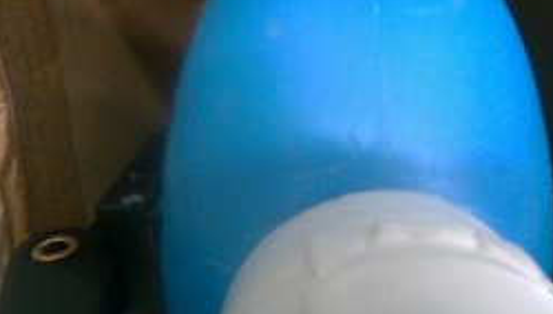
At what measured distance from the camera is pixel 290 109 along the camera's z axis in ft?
0.230

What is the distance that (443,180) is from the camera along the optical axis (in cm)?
7.1

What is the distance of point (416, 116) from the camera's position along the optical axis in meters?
0.070

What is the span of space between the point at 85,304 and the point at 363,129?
1.74 inches

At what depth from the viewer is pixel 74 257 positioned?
7.1 centimetres

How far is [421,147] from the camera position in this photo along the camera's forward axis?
70 millimetres

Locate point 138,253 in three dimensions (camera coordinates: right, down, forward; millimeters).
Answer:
(-23, 16, 80)

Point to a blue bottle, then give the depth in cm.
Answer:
[359,80], 6.9 cm

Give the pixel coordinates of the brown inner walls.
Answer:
(71, 58)

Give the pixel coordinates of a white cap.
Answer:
[403,299]

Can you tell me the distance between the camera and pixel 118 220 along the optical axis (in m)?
0.078

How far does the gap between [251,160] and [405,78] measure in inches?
1.02

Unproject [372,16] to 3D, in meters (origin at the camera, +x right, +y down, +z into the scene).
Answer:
(0.014, -0.021, 0.070)

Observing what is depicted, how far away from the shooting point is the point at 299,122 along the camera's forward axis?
0.229ft

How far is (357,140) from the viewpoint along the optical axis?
0.069 metres
